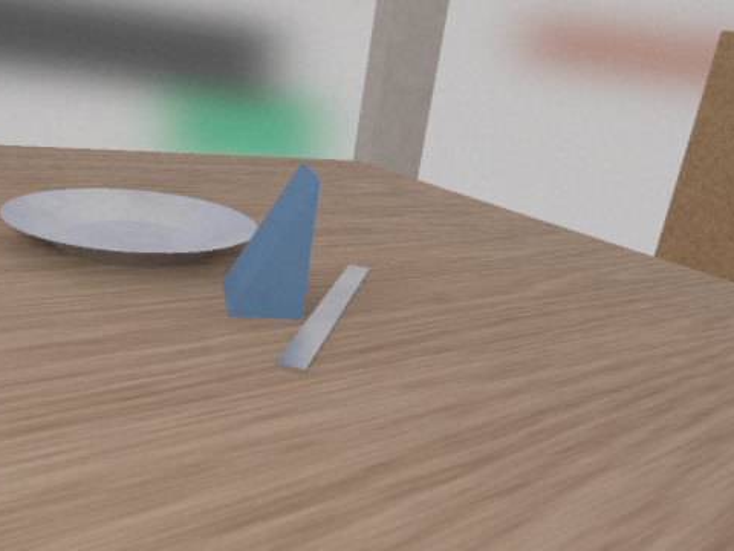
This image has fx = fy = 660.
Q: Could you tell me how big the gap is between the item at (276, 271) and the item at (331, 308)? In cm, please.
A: 0.4 cm
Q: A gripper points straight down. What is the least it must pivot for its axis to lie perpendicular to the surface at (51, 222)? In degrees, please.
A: 26°
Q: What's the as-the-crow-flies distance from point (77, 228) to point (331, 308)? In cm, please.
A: 20.1 cm
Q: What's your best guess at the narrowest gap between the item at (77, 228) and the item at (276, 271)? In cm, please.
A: 1.1 cm
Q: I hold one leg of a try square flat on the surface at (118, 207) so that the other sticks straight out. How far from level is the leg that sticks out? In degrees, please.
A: 64°
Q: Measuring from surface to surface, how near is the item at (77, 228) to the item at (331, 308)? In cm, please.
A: 6.5 cm
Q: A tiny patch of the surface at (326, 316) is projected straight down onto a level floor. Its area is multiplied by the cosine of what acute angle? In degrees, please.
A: 1°
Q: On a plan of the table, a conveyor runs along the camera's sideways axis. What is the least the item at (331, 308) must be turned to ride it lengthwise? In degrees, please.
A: 80°
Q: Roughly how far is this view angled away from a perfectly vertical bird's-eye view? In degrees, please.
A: 73°
